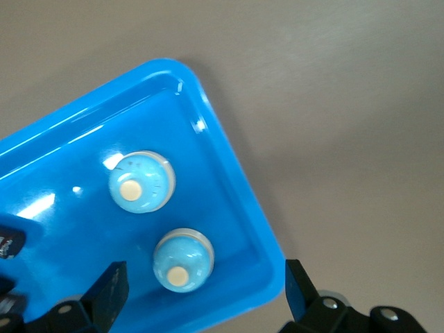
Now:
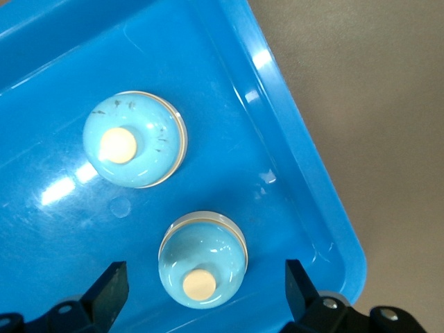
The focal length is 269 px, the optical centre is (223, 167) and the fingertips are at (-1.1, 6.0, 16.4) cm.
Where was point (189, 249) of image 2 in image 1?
[173, 254]
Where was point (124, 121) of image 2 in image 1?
[134, 175]
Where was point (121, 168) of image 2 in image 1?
[131, 203]
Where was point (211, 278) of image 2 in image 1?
[185, 273]
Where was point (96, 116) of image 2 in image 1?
[117, 170]
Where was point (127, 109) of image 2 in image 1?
[136, 168]
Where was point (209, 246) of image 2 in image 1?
[186, 252]
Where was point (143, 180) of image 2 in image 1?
[145, 209]
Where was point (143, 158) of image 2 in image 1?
[145, 197]
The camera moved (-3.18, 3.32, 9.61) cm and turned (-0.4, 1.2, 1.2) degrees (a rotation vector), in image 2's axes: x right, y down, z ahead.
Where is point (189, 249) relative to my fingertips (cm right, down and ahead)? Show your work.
Same point in image 1: (173, 254)
Lens distortion: small
Without the rotation = (173, 254) rotated by (0.4, -1.2, -1.2) degrees = (169, 253)
Shift in x = 169 - 189 = -20 px
Pixels from centre = 169 - 223 = -54 px
Depth = (focal length · move right - pixels from centre · move ahead) / shift = (269 · (-3.18) - (-54) · 9.61) / (-20) = (-855.42 - (-518.94)) / (-20) = -336.48 / (-20) = 16.8 cm
Right of the camera = (x - centre x) · depth / focal length = (189 - 223) · 16.8 / 269 = -2.1 cm
Down from the camera = (y - centre y) · depth / focal length = (249 - 167) · 16.8 / 269 = 5.1 cm
Offset = (right, down, depth) - fingertips = (-2.1, 5.1, 16.8) - (-1.1, 6.0, 16.4) = (-1.0, -0.9, 0.4) cm
Would closing now pinch that exact spot? maybe
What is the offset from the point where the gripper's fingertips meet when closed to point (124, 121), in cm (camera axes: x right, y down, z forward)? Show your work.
Same point in image 1: (134, 175)
Lens distortion: small
Without the rotation = (134, 175) rotated by (0.4, -1.2, -1.2) degrees = (128, 175)
Shift in y = 175 - 121 = 54 px
Pixels from centre = 175 - 167 = 8 px
Depth = (focal length · move down - pixels from centre · move ahead) / shift = (269 · 3.32 - 8 · 9.61) / 54 = (893.08 - 76.88) / 54 = 816.2 / 54 = 15.1 cm
Right of the camera = (x - centre x) · depth / focal length = (124 - 223) · 15.1 / 269 = -5.6 cm
Down from the camera = (y - centre y) · depth / focal length = (121 - 167) · 15.1 / 269 = -2.6 cm
Offset = (right, down, depth) - fingertips = (-5.6, -2.6, 15.1) - (-1.1, 6.0, 16.4) = (-4.5, -8.6, -1.3) cm
Would closing now pinch that exact spot? no
